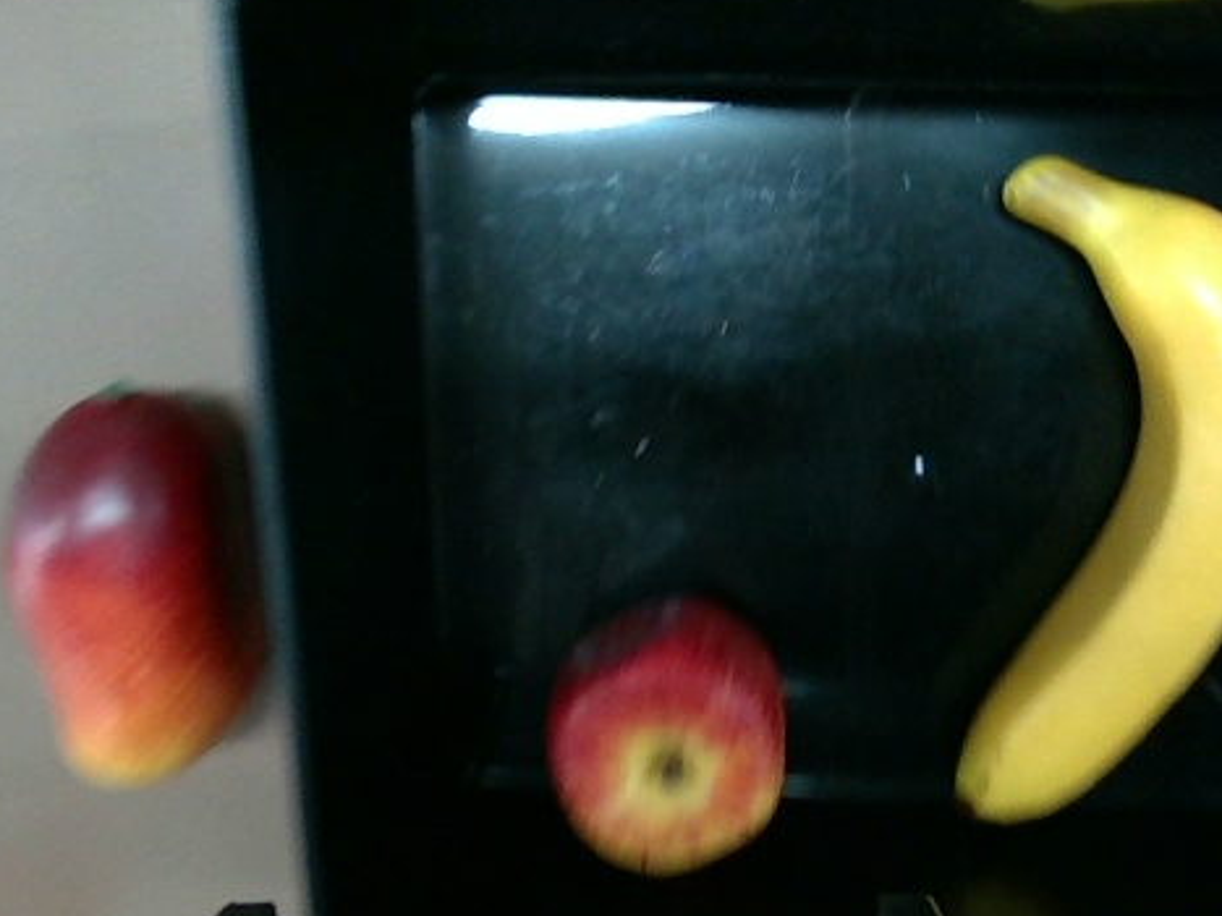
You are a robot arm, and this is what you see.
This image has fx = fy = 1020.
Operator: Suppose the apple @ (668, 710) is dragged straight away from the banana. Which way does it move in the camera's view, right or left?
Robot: Left
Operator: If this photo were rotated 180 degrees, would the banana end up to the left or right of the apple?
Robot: Left
